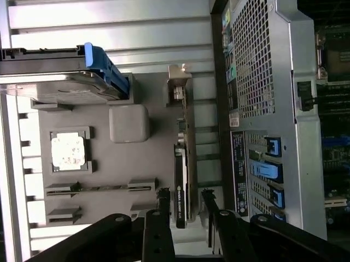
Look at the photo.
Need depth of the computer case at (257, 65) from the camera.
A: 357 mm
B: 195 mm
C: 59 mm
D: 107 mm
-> B
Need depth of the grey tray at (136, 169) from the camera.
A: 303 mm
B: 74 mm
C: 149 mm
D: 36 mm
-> A
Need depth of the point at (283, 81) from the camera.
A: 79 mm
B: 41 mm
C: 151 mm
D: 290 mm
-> C
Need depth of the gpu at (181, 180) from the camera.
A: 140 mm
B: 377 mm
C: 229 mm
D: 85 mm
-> C
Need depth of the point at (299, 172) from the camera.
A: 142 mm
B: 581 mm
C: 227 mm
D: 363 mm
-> A
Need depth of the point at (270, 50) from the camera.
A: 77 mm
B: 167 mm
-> B
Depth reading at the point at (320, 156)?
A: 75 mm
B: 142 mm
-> B
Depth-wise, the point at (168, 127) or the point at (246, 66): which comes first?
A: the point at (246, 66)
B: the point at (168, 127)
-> A
